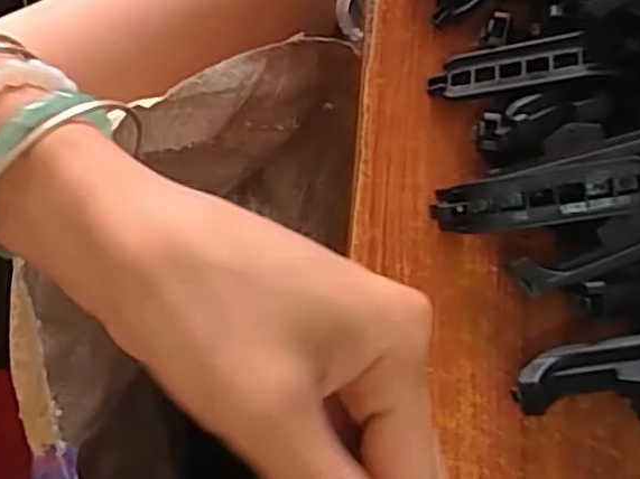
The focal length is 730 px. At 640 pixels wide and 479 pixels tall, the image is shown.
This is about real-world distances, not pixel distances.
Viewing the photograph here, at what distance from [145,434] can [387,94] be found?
0.27 m

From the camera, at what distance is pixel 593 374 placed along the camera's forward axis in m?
0.24

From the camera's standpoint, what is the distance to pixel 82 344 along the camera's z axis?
0.35 meters

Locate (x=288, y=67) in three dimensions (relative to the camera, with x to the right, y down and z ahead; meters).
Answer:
(-0.014, -0.079, 0.333)

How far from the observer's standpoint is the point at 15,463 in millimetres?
455

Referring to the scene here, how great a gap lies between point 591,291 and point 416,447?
0.335 feet

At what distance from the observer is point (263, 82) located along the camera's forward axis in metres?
0.33

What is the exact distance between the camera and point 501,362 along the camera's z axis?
0.26 meters

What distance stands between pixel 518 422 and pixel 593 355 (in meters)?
0.04

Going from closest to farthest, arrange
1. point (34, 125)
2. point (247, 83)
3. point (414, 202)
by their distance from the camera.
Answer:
point (34, 125)
point (414, 202)
point (247, 83)

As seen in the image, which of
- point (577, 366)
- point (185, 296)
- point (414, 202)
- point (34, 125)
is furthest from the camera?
point (414, 202)

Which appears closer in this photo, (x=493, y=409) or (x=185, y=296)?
(x=185, y=296)

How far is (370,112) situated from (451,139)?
33 mm

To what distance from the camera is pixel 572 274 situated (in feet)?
0.81

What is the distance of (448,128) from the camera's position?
0.925 feet

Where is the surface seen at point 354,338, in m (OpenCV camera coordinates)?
(0.008, 0.023, 0.171)

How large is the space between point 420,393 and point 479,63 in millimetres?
148

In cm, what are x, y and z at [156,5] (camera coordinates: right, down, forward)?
(-9.3, -13.4, 41.2)

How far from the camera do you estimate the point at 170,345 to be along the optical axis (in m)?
0.16

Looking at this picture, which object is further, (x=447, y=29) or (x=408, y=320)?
(x=447, y=29)

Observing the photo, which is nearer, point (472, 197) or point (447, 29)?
point (472, 197)

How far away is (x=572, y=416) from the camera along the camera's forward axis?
0.26m
